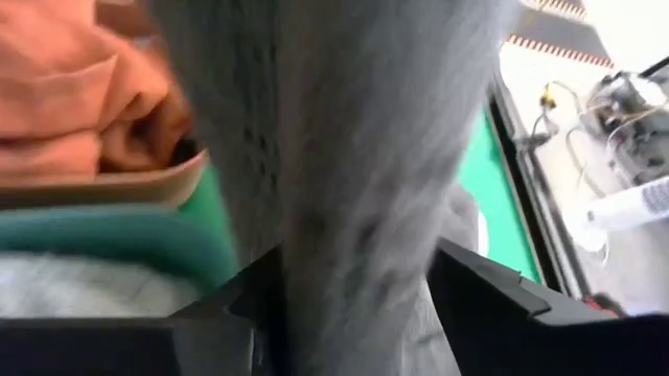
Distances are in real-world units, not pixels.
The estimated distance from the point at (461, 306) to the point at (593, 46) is 3.71 m.
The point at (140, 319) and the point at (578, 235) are 2.23 m apart.
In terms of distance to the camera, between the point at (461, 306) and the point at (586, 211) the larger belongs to the point at (586, 211).
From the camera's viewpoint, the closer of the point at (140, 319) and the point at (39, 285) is the point at (140, 319).
